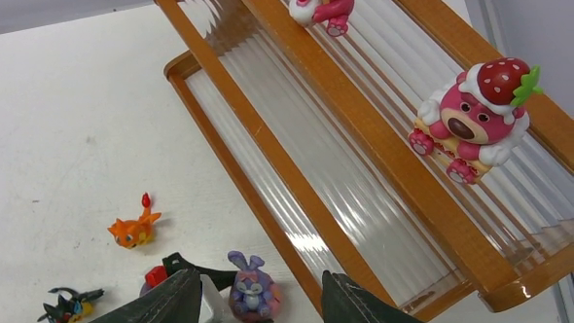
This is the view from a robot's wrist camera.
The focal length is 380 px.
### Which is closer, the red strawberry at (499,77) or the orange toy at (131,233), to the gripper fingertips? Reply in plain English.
Of the red strawberry at (499,77) and the orange toy at (131,233), the fingers are closer to the red strawberry.

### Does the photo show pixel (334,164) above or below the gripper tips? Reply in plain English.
In the photo, pixel (334,164) is above the gripper tips.

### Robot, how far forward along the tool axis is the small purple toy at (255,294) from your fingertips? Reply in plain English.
The axial distance from the jaws to the small purple toy at (255,294) is 0.116m.

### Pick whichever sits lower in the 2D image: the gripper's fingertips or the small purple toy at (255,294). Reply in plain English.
In the 2D image, the small purple toy at (255,294) appears lower than the gripper's fingertips.

